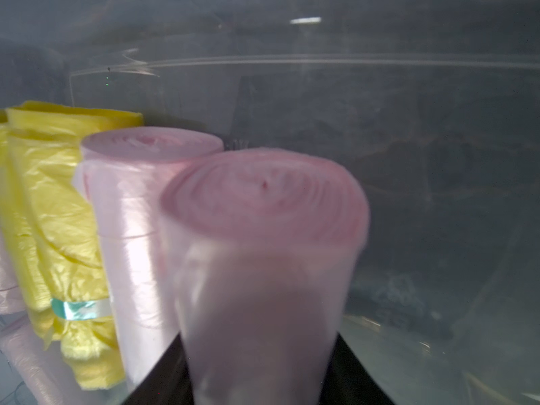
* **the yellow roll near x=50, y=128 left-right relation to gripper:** Left
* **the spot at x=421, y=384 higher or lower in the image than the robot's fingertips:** Lower
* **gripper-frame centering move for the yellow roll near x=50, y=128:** 0.079 m to the left / 0.071 m up
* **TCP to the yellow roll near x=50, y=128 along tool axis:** 0.026 m
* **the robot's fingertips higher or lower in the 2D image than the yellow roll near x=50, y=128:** Lower
